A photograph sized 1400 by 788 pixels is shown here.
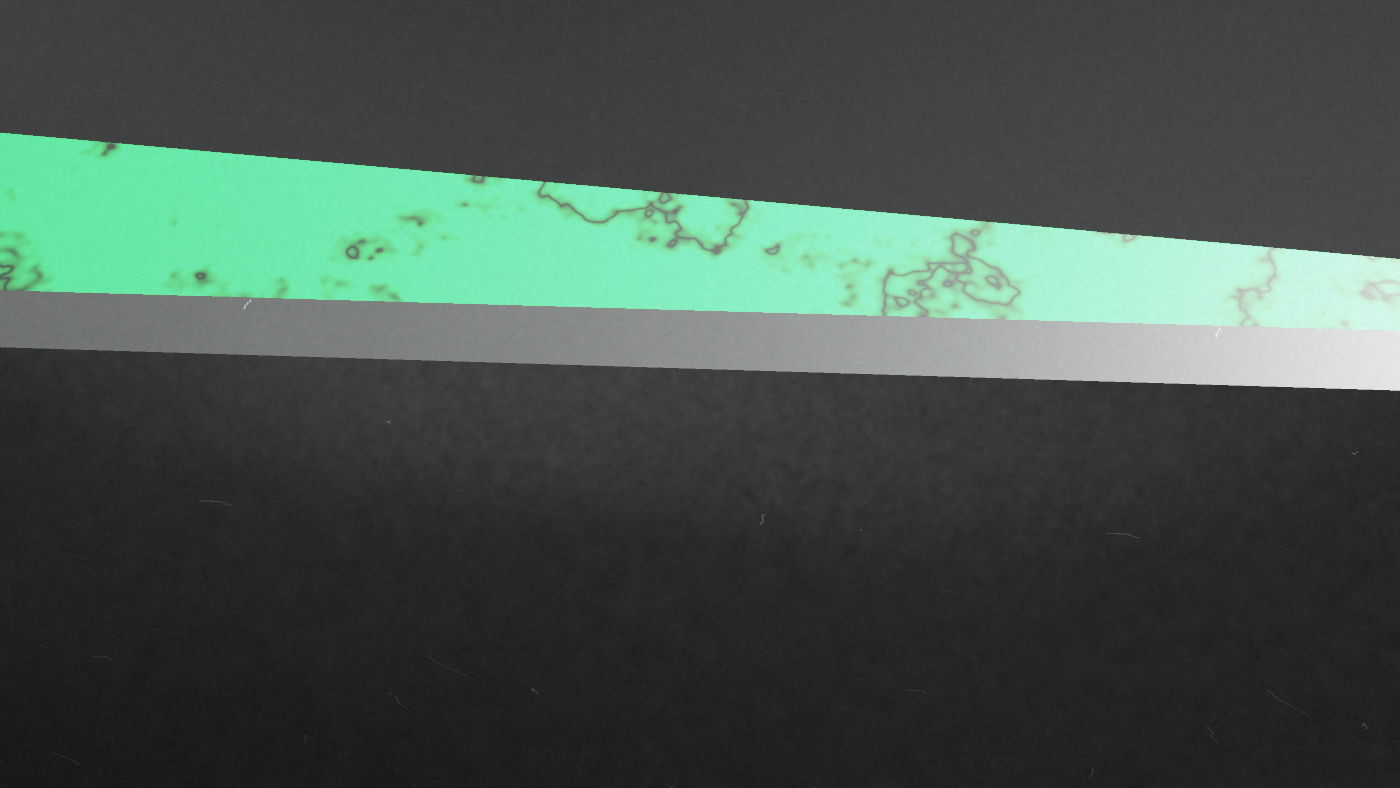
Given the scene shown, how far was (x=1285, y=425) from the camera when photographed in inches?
8.44

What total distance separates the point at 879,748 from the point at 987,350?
6.9 centimetres

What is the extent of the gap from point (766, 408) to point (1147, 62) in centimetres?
142.0

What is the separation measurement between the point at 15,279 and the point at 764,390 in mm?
219

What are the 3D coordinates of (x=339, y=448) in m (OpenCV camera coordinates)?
(-0.037, 0.006, 0.228)

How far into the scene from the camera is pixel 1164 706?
25.4 cm

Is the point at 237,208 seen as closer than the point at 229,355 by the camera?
No

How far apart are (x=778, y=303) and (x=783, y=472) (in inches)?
6.25

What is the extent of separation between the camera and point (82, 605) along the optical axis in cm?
25.3

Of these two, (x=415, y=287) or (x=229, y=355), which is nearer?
(x=229, y=355)

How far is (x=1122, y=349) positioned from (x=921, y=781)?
0.254 feet

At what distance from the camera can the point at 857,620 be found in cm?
24.5

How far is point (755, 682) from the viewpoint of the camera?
0.839 ft

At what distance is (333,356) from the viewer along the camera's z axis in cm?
21.7

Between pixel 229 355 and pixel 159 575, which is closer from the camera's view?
pixel 229 355

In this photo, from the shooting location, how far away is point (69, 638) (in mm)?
259

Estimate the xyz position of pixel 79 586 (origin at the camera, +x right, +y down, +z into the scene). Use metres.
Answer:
(-0.070, 0.022, 0.251)

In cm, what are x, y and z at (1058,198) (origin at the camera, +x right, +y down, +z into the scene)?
(24.3, -13.2, 149.6)

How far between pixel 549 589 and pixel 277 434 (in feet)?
0.120

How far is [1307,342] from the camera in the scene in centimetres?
21.4

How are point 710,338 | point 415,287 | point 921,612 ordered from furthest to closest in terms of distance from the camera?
point 415,287
point 921,612
point 710,338

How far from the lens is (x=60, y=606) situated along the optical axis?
0.254 meters

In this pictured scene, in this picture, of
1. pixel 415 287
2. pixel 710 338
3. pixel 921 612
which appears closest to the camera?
pixel 710 338
